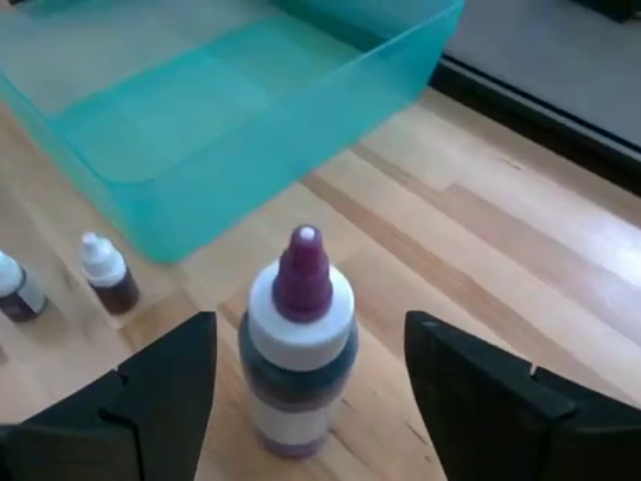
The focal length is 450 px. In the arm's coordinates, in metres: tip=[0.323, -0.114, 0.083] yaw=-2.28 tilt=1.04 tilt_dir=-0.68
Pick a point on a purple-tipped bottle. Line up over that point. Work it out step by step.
Purple-tipped bottle: at (301, 348)
Going straight down, the gripper lands at: (316, 328)
Offset right in the image: about -0.003 m
Offset up in the image: about -0.004 m
Image right, in the arm's axes = (cos(yaw), sin(yaw)) = (cos(-2.28), sin(-2.28)) = (-0.651, -0.759)
Image up, in the arm's axes = (-sin(yaw), cos(yaw)) = (0.759, -0.651)
Move = offset right * image right + offset up * image up = -0.003 * (-0.651, -0.759) + (-0.004) * (0.759, -0.651) = (-0.001, 0.005) m
Target = tip + move = (0.323, -0.114) + (-0.001, 0.005) = (0.322, -0.109) m
Distance to move = sqrt((-0.001)^2 + 0.005^2) = 0.005 m
Lined up before moving (within 0.02 m)? 0.005 < 0.02, so yes
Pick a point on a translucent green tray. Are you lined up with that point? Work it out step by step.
Translucent green tray: at (224, 111)
Going straight down, the gripper lands at: (316, 328)
Offset right in the image: about -0.050 m
Offset up in the image: about 0.224 m
Image right, in the arm's axes = (cos(yaw), sin(yaw)) = (cos(-2.28), sin(-2.28)) = (-0.651, -0.759)
Image up, in the arm's axes = (-sin(yaw), cos(yaw)) = (0.759, -0.651)
Move = offset right * image right + offset up * image up = -0.050 * (-0.651, -0.759) + 0.224 * (0.759, -0.651) = (0.203, -0.108) m
Target = tip + move = (0.323, -0.114) + (0.203, -0.108) = (0.526, -0.222) m
Distance to move = sqrt(0.203^2 + (-0.108)^2) = 0.230 m
Lined up (within 0.02 m)? 0.230 >= 0.02, so no
